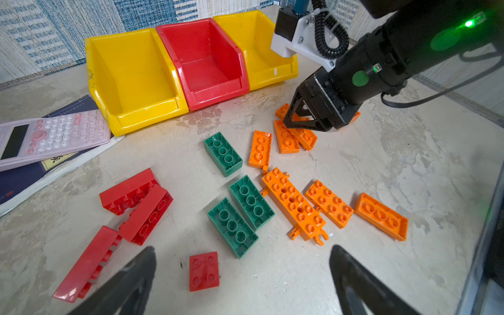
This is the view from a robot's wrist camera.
If a hook dragged the calculator horizontally until it reached the nearer side edge of the picture, would it move left or right?

left

After spinning the image a half circle, would the calculator lie right or left of centre?

right

